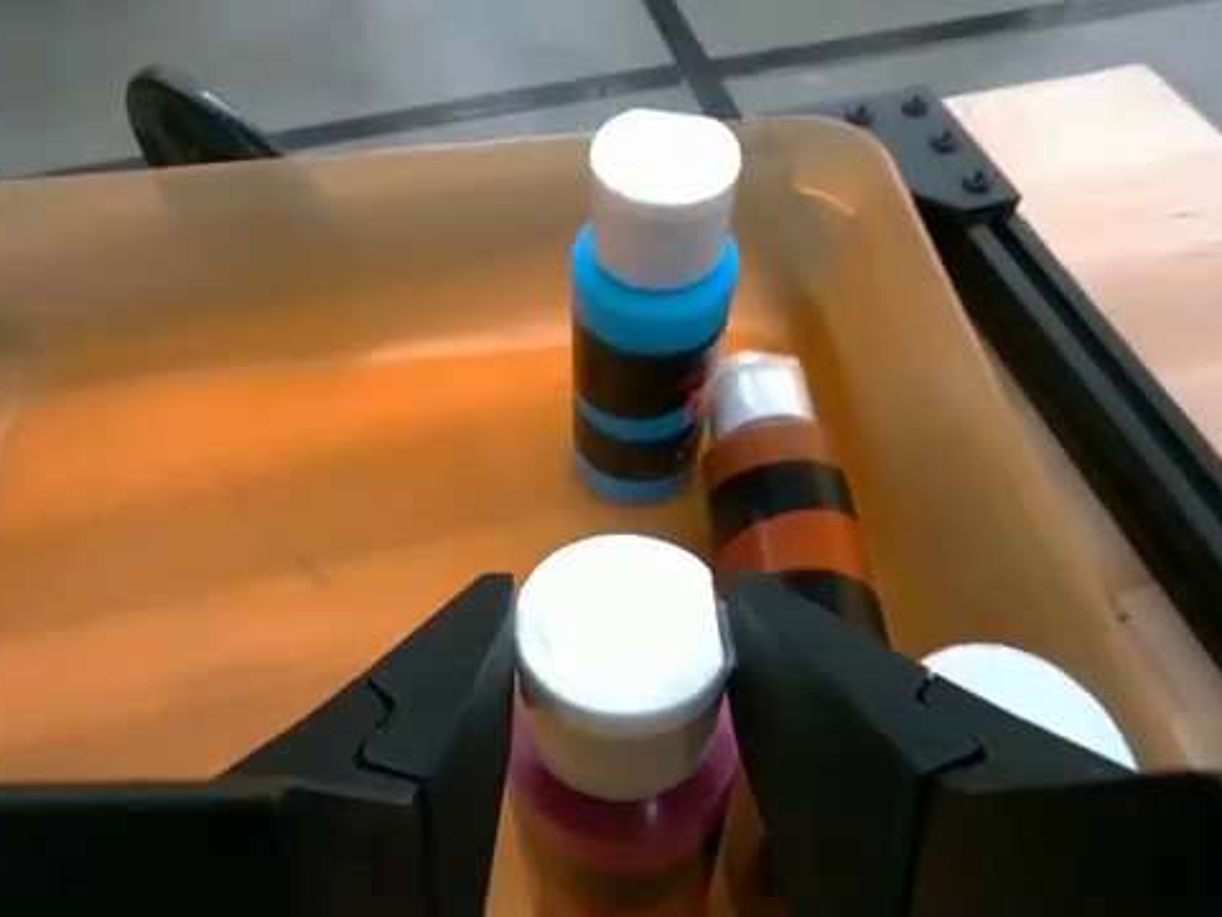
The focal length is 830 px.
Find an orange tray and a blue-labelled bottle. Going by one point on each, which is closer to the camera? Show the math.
Orange tray: at (230, 482), depth: about 23.5 cm
Blue-labelled bottle: at (655, 301), depth: about 16.1 cm
Comparison: 16.1 < 23.5
Closer to the camera: blue-labelled bottle
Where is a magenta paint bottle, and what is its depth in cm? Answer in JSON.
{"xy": [617, 668], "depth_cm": 9.1}
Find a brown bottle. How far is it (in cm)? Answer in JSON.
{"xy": [777, 497], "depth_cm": 18.9}
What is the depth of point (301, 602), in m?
0.215
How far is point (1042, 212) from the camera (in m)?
0.284
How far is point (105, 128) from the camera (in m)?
1.711
